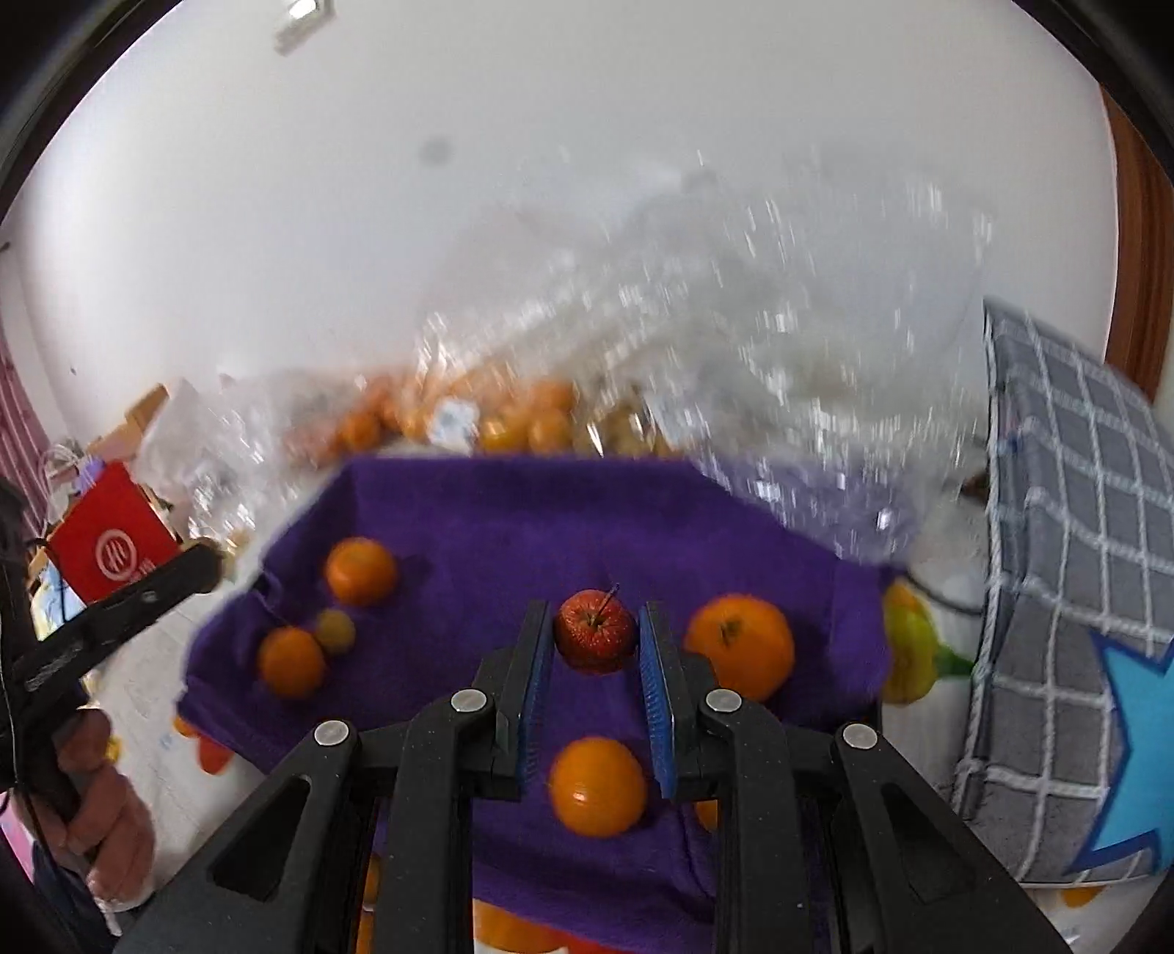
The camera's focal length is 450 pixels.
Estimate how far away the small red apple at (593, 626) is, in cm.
12.5
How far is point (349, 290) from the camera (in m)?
0.41
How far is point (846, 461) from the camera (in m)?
0.19
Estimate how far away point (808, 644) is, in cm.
16.3
